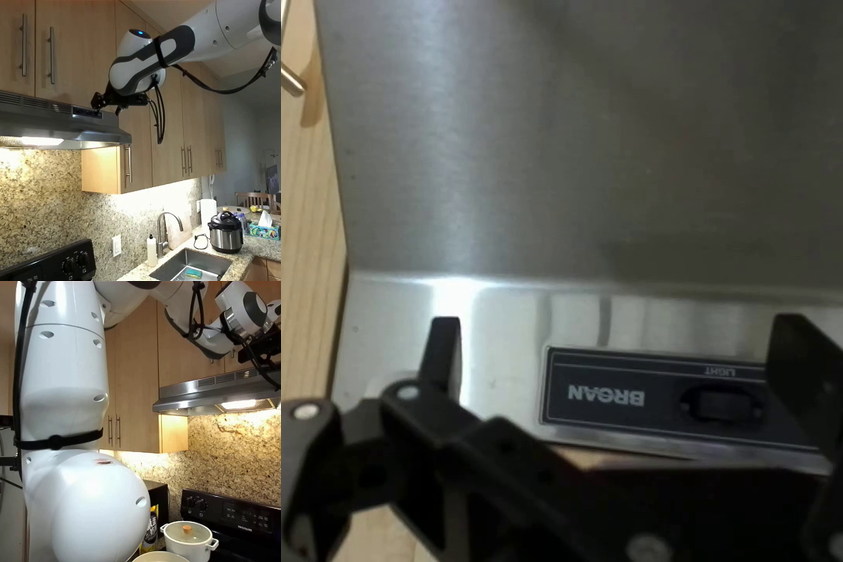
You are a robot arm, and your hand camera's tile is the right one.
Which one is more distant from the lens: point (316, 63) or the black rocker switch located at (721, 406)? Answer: point (316, 63)
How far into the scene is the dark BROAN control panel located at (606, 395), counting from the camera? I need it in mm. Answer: 230 millimeters
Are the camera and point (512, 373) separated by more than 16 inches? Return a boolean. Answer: false
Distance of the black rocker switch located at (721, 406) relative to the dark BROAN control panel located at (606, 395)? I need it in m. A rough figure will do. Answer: 0.04 meters
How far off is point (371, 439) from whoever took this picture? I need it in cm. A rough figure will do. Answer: 11 centimeters
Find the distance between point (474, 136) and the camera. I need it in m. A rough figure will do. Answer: 0.18 meters
